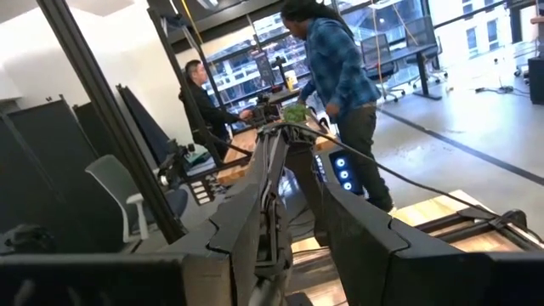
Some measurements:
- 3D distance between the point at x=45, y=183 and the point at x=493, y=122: 449.1 cm.
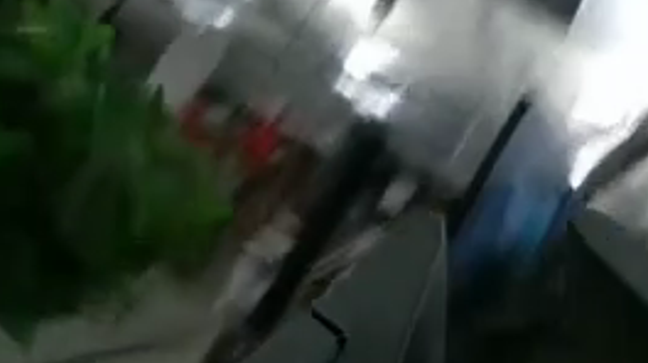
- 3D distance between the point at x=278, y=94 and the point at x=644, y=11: 178.5 cm.
